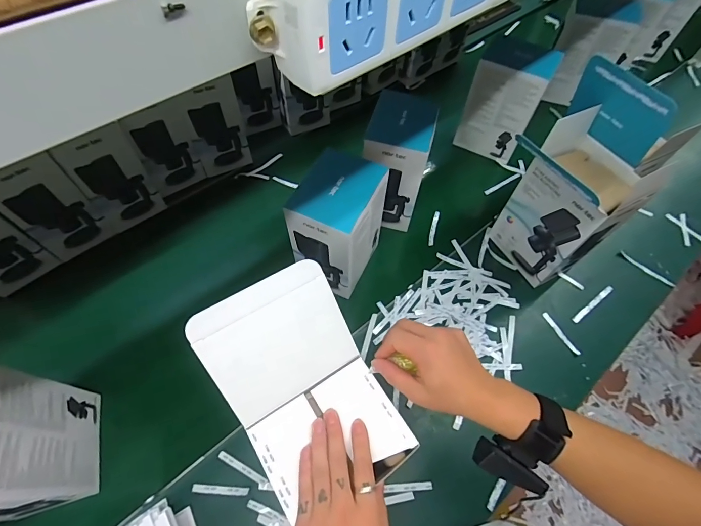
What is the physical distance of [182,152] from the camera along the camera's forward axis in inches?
30.86

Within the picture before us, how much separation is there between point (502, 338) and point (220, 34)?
26.28 inches

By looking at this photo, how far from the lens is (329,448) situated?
369 millimetres

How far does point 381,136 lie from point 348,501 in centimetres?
53.5

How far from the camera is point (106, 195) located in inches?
27.98

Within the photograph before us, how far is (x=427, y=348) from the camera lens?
1.201ft

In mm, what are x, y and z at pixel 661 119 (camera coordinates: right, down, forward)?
(428, -198, 499)

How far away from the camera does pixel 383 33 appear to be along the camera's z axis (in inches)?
6.91

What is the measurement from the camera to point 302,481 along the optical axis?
35.5 cm

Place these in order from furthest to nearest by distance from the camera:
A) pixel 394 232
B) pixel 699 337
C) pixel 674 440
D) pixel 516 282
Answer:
pixel 699 337 > pixel 674 440 > pixel 394 232 > pixel 516 282

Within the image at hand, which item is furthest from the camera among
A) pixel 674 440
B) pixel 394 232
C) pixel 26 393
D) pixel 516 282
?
pixel 674 440

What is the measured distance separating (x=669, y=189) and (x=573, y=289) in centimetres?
37.5

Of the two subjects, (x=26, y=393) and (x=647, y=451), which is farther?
(x=26, y=393)

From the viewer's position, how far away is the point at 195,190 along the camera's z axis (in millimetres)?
856

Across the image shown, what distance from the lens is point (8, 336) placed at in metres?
0.735

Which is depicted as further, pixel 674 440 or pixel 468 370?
pixel 674 440

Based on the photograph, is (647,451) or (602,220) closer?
(647,451)

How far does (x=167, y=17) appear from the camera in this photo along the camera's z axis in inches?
5.49

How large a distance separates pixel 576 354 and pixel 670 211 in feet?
1.546

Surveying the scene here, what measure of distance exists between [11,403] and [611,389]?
65.88 inches

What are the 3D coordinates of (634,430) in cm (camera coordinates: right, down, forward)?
(99.3, 58.3, 126.3)

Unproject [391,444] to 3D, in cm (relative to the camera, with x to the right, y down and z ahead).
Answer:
(4.4, 19.4, 38.7)

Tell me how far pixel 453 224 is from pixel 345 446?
882mm
